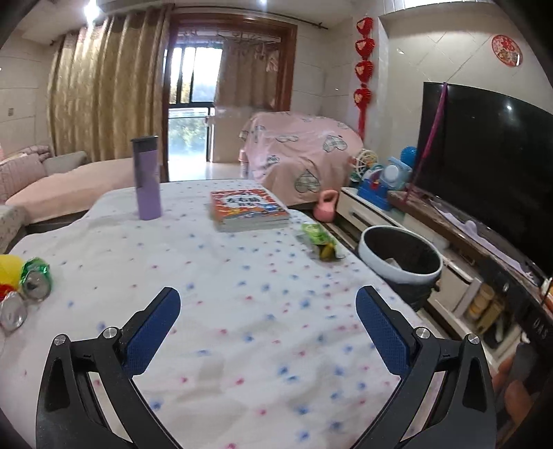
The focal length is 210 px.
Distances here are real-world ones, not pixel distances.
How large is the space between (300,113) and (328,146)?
876mm

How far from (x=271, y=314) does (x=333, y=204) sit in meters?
1.543

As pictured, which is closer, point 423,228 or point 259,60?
point 423,228

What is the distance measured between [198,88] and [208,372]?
399.8 centimetres

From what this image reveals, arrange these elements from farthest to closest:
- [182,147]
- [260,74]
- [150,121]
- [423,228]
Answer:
[182,147] > [260,74] > [150,121] > [423,228]

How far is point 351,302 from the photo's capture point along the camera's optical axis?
0.955ft

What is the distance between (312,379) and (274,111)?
2765 mm

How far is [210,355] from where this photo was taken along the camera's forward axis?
7.84 inches

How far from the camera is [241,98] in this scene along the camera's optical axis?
3.150 metres

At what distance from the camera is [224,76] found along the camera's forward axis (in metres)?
2.875

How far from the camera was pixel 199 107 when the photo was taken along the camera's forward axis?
319.4 cm

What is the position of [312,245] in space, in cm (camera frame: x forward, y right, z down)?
(43.3, 9.5, 3.8)

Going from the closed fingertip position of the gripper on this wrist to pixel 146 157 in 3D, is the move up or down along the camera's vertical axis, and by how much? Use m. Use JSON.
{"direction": "up", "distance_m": 0.185}

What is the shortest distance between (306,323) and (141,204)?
1.400 feet

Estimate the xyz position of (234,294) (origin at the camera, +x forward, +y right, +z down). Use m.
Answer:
(0.291, -0.046, 0.097)

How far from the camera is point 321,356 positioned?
0.680 ft

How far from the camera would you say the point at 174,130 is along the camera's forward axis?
10.558ft

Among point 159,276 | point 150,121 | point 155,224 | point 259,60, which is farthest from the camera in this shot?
point 259,60

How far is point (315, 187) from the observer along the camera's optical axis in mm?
1613

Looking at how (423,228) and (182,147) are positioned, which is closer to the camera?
(423,228)

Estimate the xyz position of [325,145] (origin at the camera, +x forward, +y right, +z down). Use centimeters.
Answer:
(157.4, 47.3, -64.8)

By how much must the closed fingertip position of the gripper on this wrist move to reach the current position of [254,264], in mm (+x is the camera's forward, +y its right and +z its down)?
(231, -20, 29)

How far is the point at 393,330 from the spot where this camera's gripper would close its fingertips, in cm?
8.2

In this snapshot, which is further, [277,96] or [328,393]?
[277,96]

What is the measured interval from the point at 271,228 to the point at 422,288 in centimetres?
34.5

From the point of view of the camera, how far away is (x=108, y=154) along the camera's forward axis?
1.776m

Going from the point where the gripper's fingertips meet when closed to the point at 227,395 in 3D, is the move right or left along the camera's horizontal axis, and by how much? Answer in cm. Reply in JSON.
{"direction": "left", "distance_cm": 3.7}
